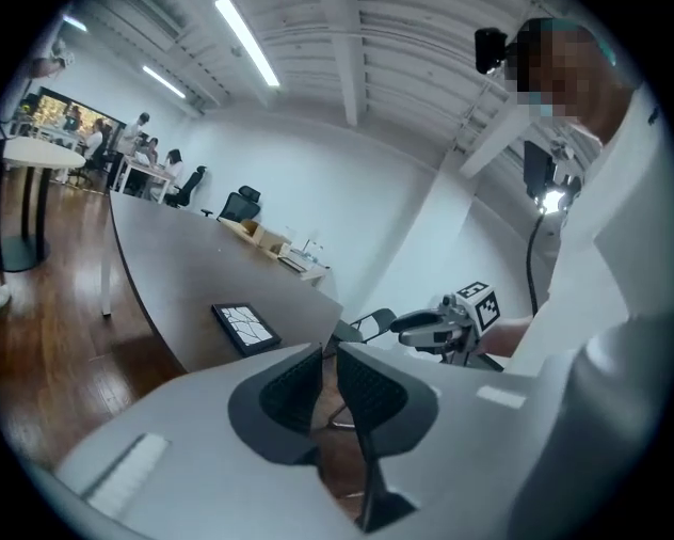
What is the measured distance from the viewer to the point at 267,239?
1063mm

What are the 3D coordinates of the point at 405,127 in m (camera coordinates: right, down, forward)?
(0.862, -1.771, 1.523)

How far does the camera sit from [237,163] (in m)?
2.04

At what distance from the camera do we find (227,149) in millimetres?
2077

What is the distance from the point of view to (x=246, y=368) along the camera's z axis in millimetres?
66

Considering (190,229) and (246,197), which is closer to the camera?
(190,229)

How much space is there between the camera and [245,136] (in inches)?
78.14

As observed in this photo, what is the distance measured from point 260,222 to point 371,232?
4.743 ft

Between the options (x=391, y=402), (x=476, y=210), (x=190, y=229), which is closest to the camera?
(x=391, y=402)

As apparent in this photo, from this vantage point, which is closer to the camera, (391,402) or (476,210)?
(391,402)

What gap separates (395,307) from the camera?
60.80 inches

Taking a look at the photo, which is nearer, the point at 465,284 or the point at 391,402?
the point at 391,402

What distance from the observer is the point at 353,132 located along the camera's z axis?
1.68 metres

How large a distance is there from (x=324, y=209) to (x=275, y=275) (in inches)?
51.55

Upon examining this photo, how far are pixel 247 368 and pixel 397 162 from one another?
215.3cm

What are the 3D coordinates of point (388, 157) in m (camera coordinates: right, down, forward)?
(0.613, -1.326, 1.624)

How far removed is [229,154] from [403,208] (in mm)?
2891

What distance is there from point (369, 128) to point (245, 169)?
1.86 m

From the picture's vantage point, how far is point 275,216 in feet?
6.37

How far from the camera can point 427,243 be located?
1441mm

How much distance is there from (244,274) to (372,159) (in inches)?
74.66

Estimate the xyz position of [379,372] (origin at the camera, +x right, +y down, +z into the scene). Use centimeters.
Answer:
(2.1, 5.1, 7.1)

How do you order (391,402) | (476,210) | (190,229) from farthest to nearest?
1. (476,210)
2. (190,229)
3. (391,402)
